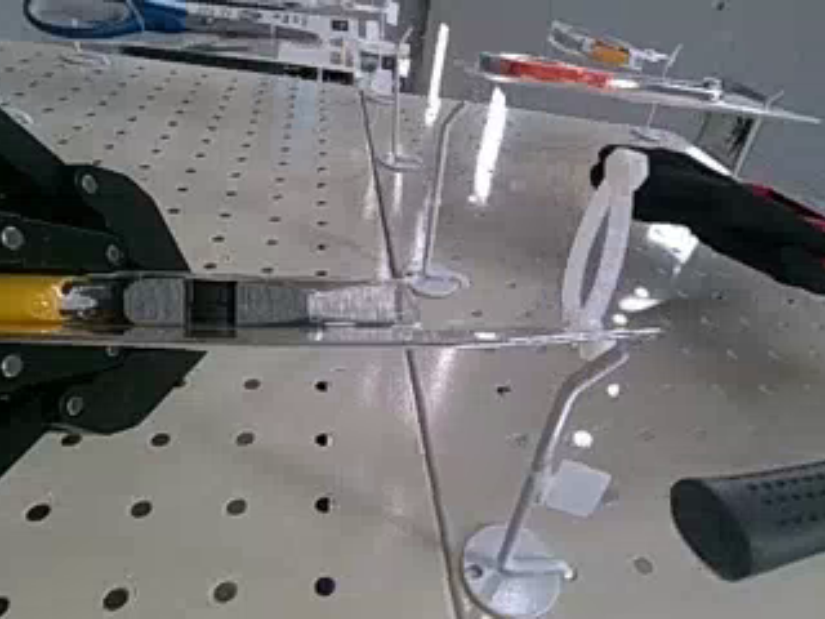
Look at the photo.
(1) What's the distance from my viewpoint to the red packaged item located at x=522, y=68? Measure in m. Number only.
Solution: 0.406
